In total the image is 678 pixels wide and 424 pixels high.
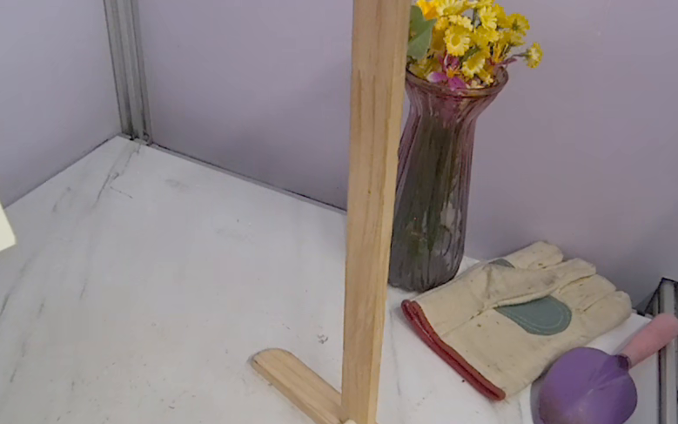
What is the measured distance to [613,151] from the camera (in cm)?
64.8

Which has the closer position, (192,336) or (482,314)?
(192,336)

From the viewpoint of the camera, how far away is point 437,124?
54.9 centimetres

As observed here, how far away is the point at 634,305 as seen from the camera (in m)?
0.715

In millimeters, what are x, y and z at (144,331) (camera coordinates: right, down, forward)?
(-186, 107, 542)

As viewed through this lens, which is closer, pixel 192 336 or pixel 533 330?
pixel 192 336

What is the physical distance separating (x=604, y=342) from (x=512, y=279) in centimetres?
10.6

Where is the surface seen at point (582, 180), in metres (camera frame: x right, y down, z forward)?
(0.270, -0.030, 0.674)

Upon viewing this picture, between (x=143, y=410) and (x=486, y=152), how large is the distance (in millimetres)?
460

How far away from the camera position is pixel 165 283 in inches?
23.44

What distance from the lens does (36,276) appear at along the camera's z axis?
22.99 inches

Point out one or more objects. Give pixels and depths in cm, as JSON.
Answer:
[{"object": "purple trowel", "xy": [586, 389], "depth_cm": 51.6}, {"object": "flower vase", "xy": [439, 191], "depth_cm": 58.2}, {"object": "glove", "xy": [513, 316], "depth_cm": 59.6}]

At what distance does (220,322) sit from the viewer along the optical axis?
0.562 meters

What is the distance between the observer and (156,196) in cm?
71.4

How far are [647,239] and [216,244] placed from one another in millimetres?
486

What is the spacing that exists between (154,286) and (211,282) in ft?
0.191

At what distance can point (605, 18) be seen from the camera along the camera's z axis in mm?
595
